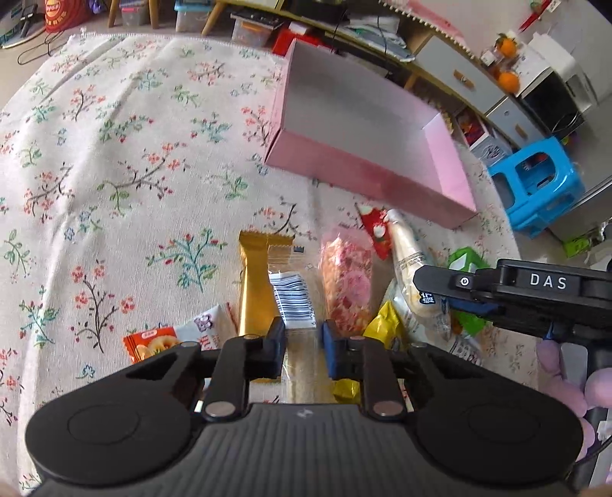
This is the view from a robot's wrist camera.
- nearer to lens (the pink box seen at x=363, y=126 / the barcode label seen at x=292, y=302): barcode label
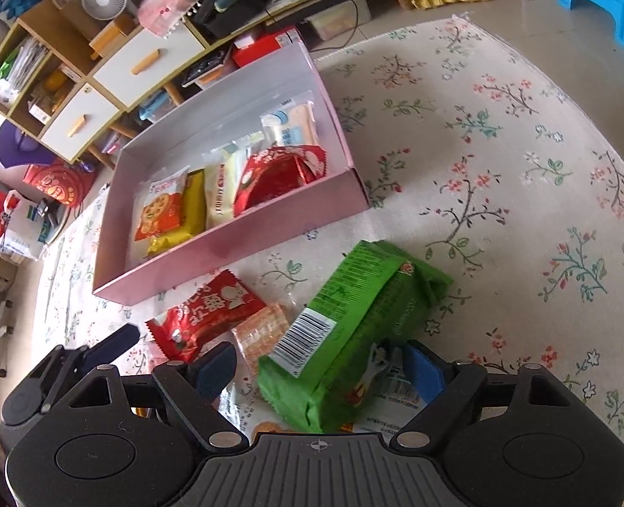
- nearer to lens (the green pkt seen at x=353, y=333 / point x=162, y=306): green pkt seen at x=353, y=333
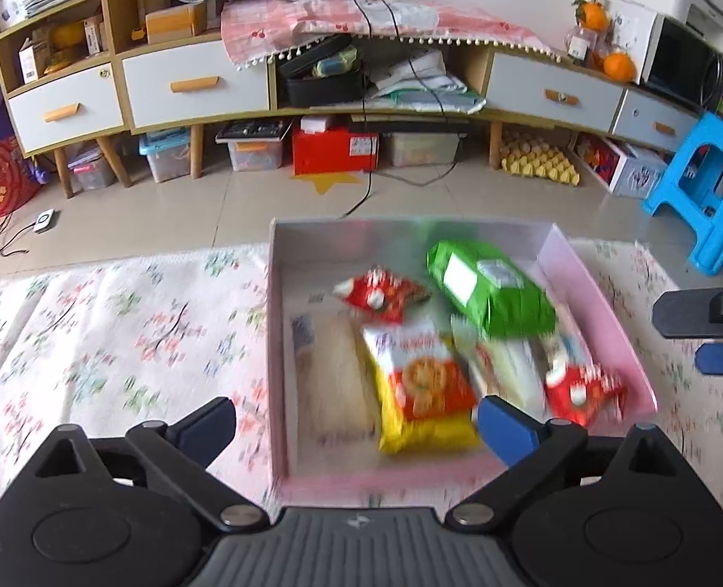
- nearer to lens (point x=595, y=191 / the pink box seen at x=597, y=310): pink box seen at x=597, y=310
